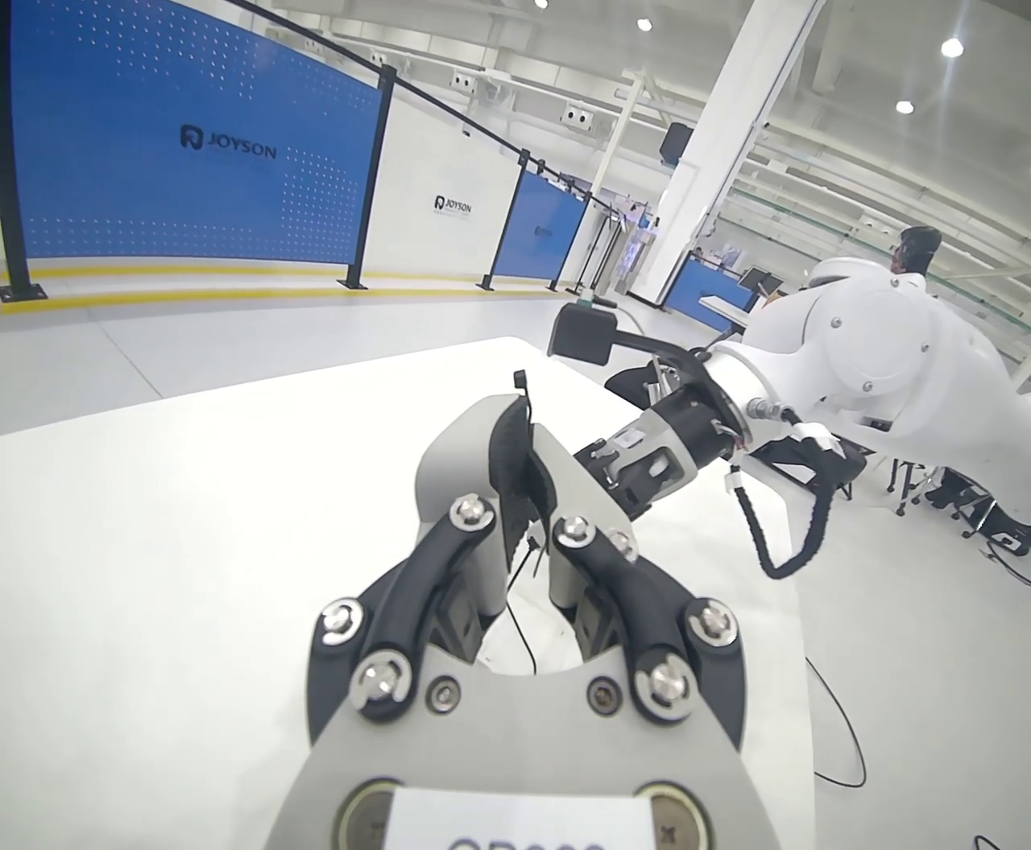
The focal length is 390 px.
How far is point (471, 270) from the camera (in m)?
3.280
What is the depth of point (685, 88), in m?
4.362
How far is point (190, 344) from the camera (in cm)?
138.0
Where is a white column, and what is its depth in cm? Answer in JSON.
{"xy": [775, 30], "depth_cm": 355.6}
